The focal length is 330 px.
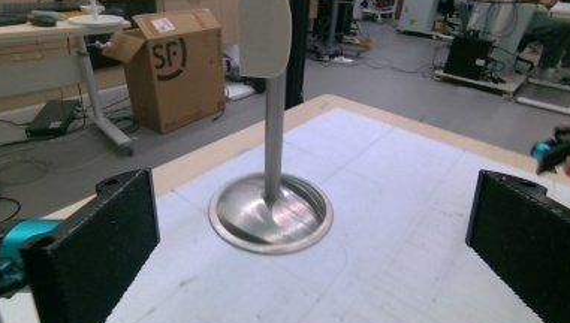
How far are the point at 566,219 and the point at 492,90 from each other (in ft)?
10.936

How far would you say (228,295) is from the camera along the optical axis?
292mm

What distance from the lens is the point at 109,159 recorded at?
1624 millimetres

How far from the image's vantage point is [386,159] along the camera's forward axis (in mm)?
518

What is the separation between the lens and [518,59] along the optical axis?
321.9cm

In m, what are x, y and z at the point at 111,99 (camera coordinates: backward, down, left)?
(-2.276, -0.440, 1.230)

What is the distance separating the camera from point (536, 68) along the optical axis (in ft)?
10.867

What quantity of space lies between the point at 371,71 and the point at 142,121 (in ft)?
7.167

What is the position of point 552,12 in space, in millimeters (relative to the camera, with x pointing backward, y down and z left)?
(-2378, -1078, -1938)

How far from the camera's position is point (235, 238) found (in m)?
0.349

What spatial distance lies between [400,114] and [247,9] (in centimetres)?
220.9

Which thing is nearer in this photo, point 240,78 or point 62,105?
point 62,105

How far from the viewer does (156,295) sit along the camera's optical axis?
0.942 ft

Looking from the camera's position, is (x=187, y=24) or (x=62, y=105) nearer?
(x=187, y=24)

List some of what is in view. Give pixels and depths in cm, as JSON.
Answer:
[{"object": "metal stand", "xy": [273, 135], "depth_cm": 34.3}]

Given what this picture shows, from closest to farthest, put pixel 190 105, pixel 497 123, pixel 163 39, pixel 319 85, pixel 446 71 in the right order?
pixel 163 39 < pixel 190 105 < pixel 497 123 < pixel 319 85 < pixel 446 71

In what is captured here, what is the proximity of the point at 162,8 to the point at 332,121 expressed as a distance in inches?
96.29

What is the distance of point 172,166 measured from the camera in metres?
0.485
